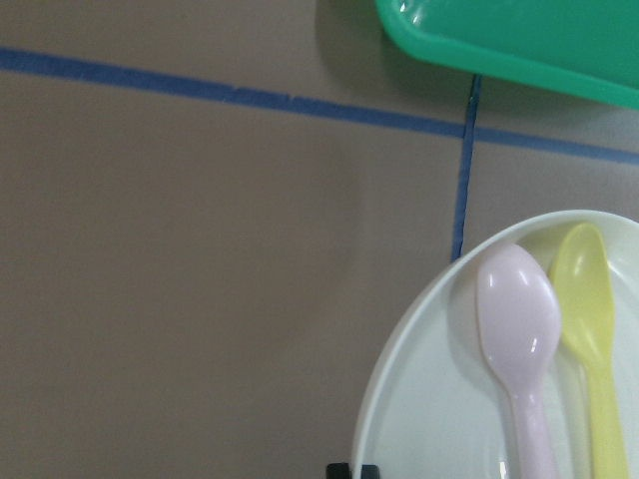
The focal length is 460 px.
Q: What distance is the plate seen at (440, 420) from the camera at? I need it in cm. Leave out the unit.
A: 18.1
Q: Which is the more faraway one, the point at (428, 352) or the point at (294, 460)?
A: point at (294, 460)
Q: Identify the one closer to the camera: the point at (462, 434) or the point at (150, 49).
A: point at (462, 434)
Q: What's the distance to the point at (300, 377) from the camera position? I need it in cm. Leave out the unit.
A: 30.0
